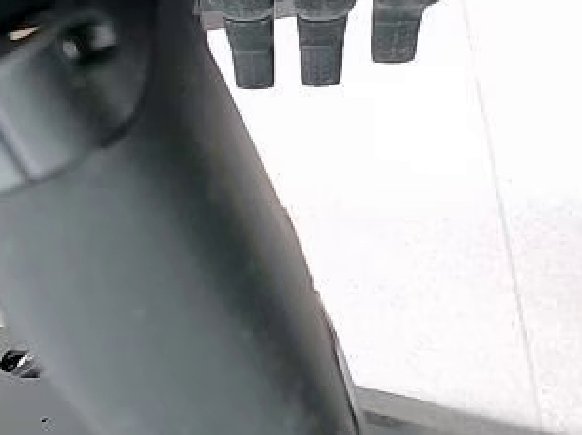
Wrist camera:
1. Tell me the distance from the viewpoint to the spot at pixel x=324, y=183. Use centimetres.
Maybe 69.8 centimetres.
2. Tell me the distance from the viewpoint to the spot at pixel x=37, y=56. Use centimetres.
Maybe 4.5 centimetres.
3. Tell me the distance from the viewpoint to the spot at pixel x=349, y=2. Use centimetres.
Maybe 12.2 centimetres.
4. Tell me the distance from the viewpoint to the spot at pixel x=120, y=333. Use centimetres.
Maybe 5.9 centimetres.
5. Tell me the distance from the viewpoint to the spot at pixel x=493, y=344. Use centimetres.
Maybe 64.5 centimetres.
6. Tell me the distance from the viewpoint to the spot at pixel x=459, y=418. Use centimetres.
Maybe 70.6 centimetres.
